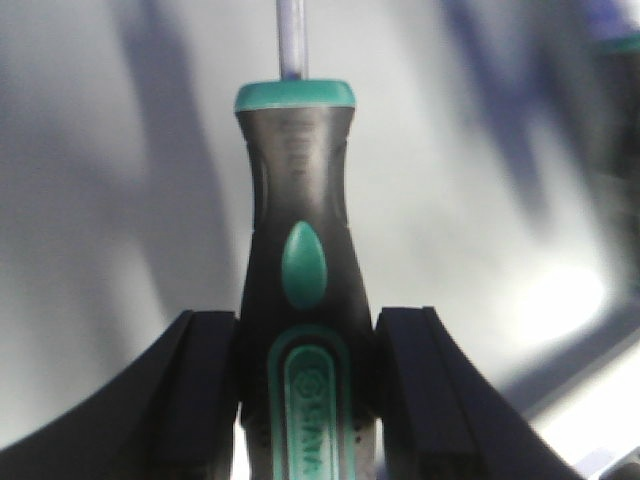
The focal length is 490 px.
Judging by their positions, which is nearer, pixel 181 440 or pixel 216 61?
pixel 181 440

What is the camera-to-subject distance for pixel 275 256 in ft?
0.32

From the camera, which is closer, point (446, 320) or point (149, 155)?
point (149, 155)

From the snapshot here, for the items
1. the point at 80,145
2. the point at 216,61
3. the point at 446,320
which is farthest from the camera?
the point at 446,320

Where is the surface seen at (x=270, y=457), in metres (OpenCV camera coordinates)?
(-0.008, 0.049, 0.101)

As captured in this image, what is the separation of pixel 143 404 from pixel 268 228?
39 millimetres

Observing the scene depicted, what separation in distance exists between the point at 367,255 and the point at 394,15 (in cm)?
11.5

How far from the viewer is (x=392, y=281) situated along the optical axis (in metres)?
0.21

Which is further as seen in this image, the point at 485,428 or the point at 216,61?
the point at 216,61

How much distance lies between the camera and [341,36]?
8.53 inches

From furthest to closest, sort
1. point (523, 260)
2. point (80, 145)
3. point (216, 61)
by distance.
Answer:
point (523, 260)
point (216, 61)
point (80, 145)

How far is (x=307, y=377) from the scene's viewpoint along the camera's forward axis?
97mm

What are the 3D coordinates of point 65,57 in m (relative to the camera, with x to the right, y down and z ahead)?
(-0.081, -0.054, 0.165)

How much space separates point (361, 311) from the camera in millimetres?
103

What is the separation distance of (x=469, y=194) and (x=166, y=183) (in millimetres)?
143

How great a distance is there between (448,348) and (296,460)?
3.8cm

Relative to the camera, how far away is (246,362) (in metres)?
0.10

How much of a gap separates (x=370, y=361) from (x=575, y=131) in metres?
0.24

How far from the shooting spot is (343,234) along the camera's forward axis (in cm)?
10.2

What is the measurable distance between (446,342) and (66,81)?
5.70 inches

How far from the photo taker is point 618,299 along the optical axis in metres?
0.28

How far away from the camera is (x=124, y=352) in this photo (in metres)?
0.16

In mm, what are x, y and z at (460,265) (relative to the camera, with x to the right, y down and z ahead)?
(70, 22, 230)
